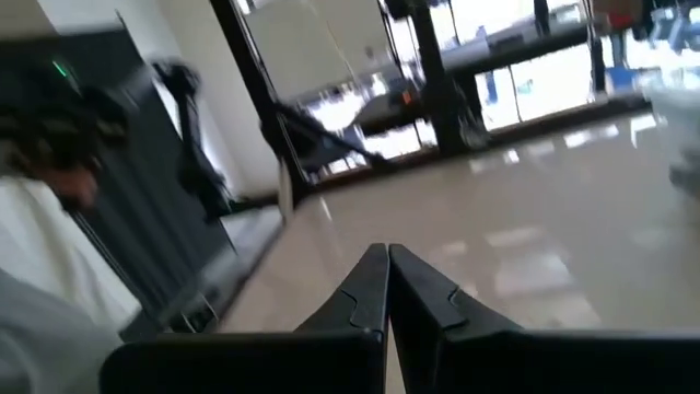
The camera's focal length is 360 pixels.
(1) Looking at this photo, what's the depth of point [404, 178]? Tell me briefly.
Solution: The z-distance from the camera to point [404, 178] is 0.751m.
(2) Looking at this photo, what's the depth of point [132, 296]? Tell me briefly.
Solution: The z-distance from the camera to point [132, 296] is 1.979m.
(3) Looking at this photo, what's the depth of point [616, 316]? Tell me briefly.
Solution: The z-distance from the camera to point [616, 316] is 0.301m.
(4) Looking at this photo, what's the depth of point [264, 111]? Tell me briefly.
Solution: The z-distance from the camera to point [264, 111] is 0.766m.
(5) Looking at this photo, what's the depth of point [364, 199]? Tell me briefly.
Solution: The z-distance from the camera to point [364, 199] is 0.720m.
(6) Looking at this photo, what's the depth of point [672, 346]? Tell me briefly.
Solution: The z-distance from the camera to point [672, 346] is 0.035m.
